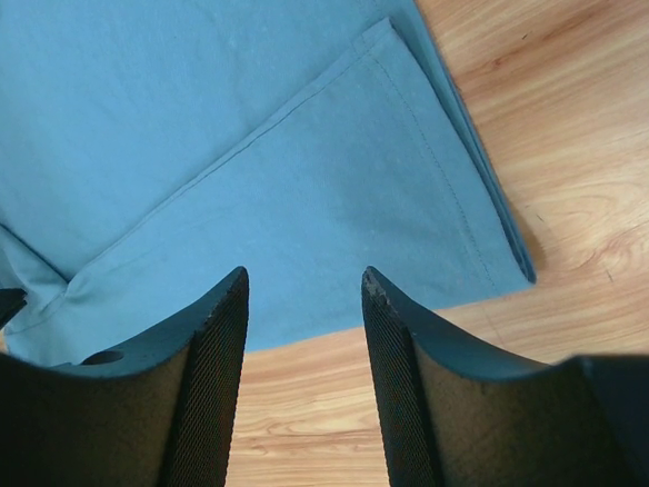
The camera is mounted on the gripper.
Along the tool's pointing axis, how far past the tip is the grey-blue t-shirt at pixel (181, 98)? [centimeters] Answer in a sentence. In the pointing direction, the distance still to close between the jaws and the grey-blue t-shirt at pixel (181, 98) is 17.9 cm.
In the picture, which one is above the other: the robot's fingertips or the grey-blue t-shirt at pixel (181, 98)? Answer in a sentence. In the picture, the grey-blue t-shirt at pixel (181, 98) is above the robot's fingertips.
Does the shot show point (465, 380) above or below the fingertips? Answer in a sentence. Point (465, 380) appears below the fingertips in the shot.
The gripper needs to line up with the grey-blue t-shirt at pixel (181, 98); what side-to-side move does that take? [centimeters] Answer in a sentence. Centering the tool tip on the grey-blue t-shirt at pixel (181, 98) calls for a sideways translation of 8.8 cm to the left.
